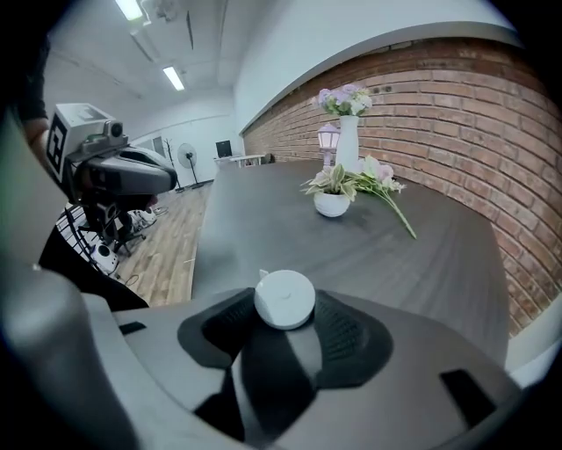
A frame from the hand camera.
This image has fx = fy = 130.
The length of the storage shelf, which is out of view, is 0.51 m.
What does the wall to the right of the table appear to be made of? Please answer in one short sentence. The wall appears to be made of reddish-brown brick.
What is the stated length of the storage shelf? The stated length of the storage shelf is 0.51 m.
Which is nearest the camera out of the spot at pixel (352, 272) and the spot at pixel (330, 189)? the spot at pixel (352, 272)
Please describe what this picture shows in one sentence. A wide-angle view from a gripper shows a round white item between its black fingers, in front of a long dark table with flowers, a white vase and a small lantern, inside a room with a wooden floor.
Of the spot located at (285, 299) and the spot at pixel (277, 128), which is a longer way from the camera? the spot at pixel (277, 128)
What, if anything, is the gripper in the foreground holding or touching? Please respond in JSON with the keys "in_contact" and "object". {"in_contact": true, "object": "small round white object"}
